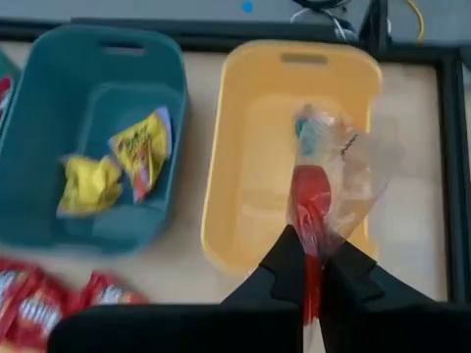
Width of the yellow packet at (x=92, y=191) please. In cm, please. 5 cm
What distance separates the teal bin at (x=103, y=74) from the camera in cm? 35 cm
